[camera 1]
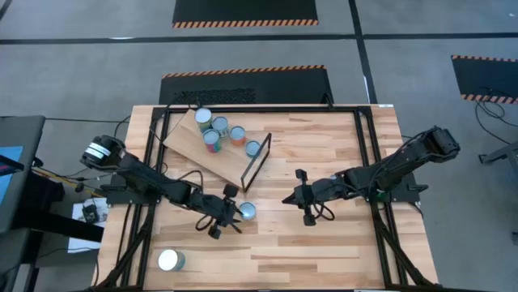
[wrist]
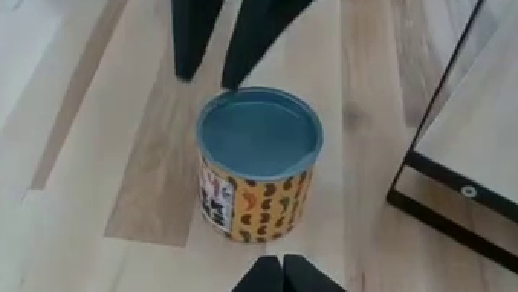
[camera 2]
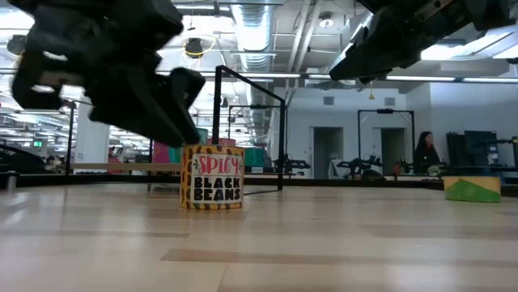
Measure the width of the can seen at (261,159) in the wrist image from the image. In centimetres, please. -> 5.5 cm
